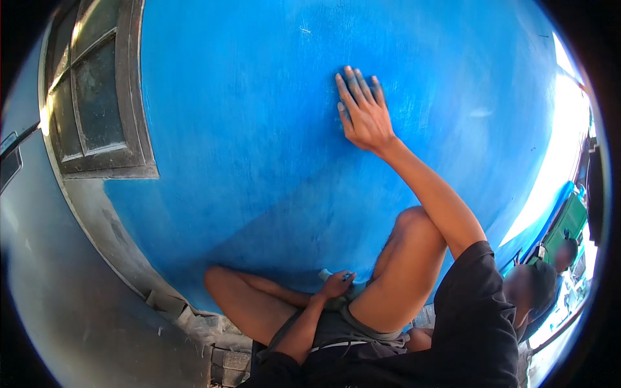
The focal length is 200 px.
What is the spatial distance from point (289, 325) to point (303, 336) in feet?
0.233

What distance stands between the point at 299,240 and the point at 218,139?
1.149ft

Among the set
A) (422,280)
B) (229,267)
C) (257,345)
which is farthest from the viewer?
(229,267)

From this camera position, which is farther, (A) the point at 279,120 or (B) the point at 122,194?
(B) the point at 122,194

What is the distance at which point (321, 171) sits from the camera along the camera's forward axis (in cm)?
43.5

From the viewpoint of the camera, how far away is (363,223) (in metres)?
0.525

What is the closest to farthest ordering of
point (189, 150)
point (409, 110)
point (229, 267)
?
point (409, 110), point (189, 150), point (229, 267)

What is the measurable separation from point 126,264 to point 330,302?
1.071 metres

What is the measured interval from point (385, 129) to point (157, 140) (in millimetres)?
514

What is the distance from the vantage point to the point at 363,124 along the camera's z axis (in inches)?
13.10

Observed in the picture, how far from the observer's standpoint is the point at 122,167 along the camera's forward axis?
0.413 meters

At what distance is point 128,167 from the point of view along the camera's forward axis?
417mm

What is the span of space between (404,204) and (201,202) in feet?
1.791

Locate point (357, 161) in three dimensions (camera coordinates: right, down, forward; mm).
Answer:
(127, -75, 417)

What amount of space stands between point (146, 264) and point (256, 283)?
634 millimetres

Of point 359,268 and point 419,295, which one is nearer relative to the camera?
point 419,295

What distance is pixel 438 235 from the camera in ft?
0.867

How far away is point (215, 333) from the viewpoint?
0.803m

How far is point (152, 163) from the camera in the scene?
0.421 meters

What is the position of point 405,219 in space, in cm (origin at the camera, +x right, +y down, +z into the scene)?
(19.0, 4.1, 31.8)

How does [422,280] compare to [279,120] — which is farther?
[279,120]

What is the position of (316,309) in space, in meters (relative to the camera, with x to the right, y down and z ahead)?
(0.045, 0.299, 0.460)

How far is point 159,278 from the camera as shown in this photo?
77.0 centimetres
